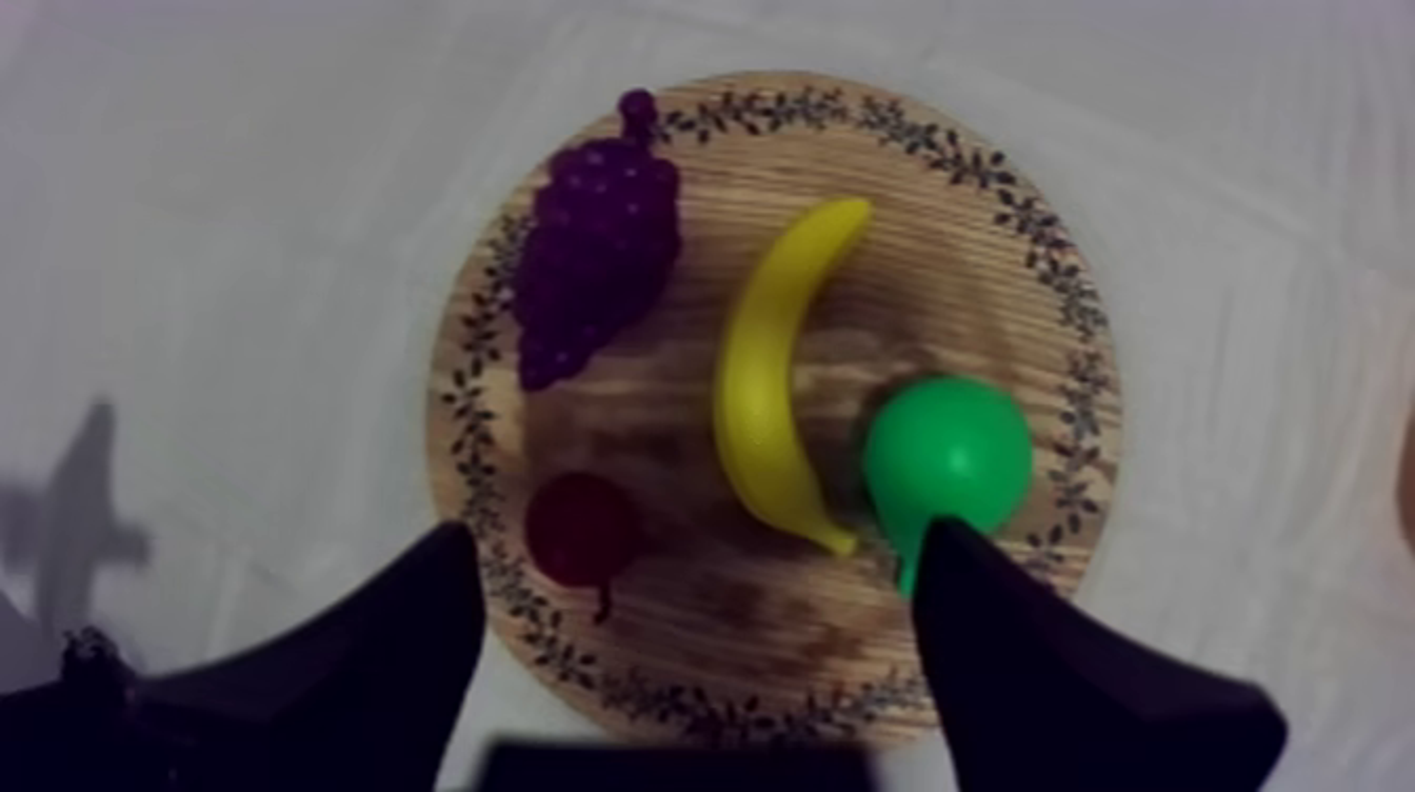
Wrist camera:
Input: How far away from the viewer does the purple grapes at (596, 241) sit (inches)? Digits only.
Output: 12.2
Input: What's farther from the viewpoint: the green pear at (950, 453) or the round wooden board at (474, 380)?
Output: round wooden board
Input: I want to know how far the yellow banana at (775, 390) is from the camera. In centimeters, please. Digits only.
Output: 32.0
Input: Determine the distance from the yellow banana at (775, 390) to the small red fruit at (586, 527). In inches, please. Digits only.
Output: 3.6
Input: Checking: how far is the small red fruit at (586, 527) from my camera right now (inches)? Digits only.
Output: 12.5
